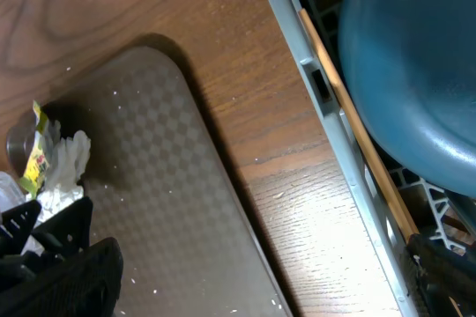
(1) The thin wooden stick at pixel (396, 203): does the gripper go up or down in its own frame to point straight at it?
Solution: down
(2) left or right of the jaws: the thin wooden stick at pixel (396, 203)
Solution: right
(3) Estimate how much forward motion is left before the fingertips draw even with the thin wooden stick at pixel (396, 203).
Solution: about 9.0 centimetres
